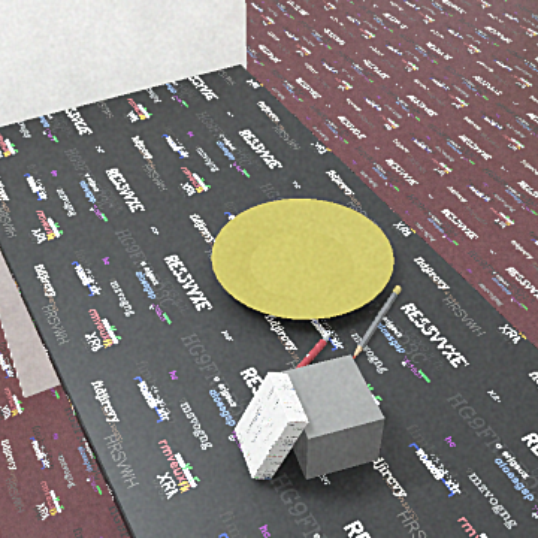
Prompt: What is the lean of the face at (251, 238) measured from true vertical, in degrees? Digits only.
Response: 71

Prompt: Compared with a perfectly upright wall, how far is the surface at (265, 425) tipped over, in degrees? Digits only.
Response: 26

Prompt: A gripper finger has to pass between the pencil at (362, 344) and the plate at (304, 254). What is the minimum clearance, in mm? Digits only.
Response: 15

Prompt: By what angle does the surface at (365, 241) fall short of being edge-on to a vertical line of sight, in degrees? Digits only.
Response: 71

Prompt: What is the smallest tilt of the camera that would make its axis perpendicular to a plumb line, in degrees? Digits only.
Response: 42

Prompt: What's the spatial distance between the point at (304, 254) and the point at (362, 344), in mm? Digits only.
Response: 172

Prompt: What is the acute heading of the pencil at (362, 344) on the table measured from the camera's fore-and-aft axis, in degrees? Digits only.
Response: 29

